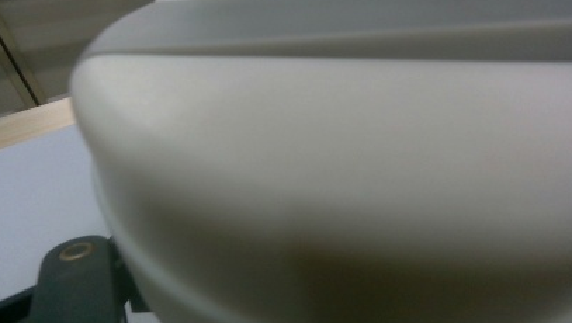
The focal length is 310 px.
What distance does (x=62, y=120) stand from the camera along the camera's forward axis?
28.5 cm

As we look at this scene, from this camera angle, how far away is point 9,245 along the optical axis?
15.2 cm

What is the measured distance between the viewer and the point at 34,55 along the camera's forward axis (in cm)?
105.4

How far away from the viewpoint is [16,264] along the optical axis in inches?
5.68

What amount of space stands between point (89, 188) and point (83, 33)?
1.23 meters

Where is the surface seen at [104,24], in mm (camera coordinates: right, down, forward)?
(-689, -521, 1158)

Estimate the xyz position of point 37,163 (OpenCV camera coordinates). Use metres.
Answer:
(-0.163, 0.001, 0.201)

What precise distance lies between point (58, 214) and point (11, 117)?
190 mm

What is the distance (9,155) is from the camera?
0.679ft

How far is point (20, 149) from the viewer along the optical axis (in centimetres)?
21.2

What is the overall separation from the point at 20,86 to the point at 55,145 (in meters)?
1.16

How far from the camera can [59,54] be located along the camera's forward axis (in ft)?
3.62

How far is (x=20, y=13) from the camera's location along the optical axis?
98.5cm

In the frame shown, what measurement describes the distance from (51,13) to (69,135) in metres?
1.14

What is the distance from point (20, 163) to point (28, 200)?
1.62 inches

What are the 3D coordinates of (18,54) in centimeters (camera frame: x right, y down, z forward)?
(-89.2, -35.9, 102.5)

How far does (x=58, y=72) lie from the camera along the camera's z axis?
3.697 ft

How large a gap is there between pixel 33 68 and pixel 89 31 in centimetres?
22.7
